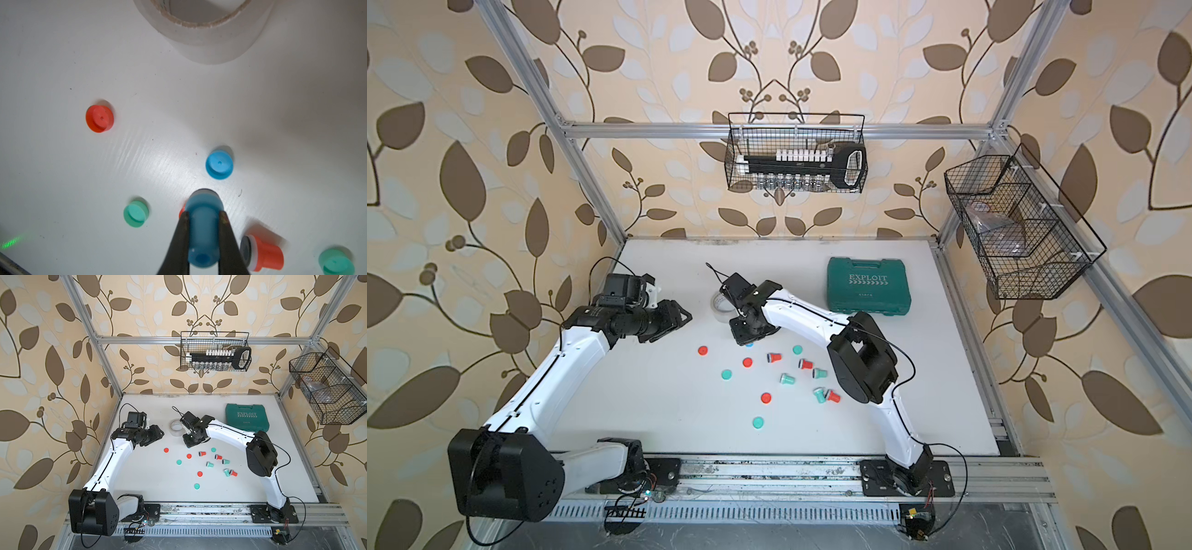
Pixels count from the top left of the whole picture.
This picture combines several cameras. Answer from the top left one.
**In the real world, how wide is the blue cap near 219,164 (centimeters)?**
2.6

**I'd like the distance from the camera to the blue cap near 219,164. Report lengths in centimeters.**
14.8

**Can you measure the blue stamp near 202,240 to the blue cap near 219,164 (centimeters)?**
8.1

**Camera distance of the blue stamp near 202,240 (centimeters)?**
7.0

